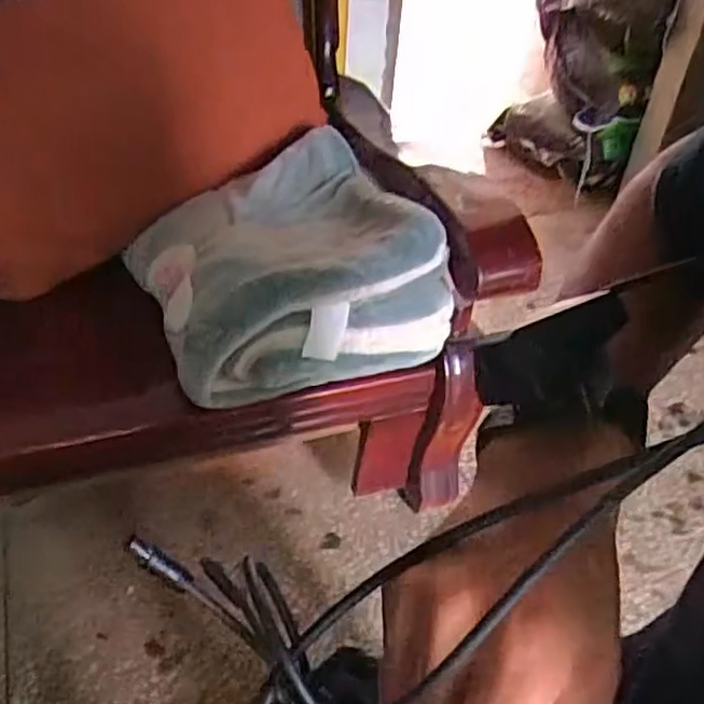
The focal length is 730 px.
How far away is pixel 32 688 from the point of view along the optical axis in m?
0.941

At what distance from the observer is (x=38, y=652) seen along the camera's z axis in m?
0.985

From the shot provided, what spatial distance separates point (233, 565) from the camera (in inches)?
44.59

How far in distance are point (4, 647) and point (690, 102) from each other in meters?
2.103

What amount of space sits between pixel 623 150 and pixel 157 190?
140.7cm

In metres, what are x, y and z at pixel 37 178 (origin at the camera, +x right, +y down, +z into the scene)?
(-0.580, -0.312, 1.346)

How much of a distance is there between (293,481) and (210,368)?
1.442 ft

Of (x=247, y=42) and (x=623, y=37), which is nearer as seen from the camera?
(x=247, y=42)

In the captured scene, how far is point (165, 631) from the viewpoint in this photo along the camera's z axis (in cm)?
103.2

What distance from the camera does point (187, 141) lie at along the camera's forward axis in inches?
50.99

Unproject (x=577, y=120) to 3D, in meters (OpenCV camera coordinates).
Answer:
(0.614, -0.624, 2.197)

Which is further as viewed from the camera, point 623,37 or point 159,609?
point 623,37

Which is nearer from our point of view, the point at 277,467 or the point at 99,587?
the point at 99,587

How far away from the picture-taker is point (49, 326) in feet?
3.340

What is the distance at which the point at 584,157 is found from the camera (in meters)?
2.201

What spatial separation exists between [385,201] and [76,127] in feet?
1.943

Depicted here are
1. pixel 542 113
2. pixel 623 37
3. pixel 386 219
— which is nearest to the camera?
pixel 386 219

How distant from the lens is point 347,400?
104.7 centimetres

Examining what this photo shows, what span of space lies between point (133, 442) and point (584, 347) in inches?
29.83

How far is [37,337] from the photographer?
1009 mm

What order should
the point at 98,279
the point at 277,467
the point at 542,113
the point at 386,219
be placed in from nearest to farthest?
1. the point at 386,219
2. the point at 98,279
3. the point at 277,467
4. the point at 542,113

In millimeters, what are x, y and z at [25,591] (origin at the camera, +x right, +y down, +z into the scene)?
(-515, 375, 1061)

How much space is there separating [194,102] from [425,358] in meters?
0.560
